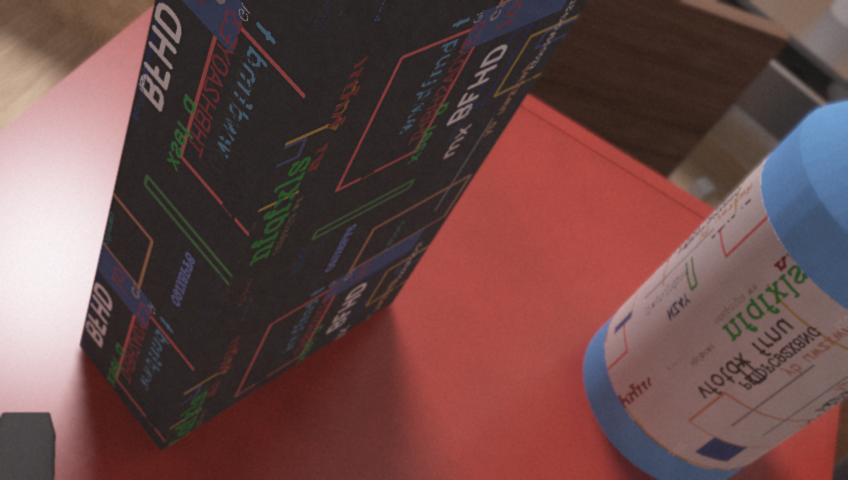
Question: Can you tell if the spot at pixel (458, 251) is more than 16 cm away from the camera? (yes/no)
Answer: yes

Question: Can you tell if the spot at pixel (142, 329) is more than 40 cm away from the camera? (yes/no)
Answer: no

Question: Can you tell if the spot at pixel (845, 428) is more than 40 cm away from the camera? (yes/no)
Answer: yes

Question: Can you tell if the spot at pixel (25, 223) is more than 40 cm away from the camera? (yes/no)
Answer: no

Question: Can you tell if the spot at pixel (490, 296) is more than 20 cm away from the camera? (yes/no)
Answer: yes

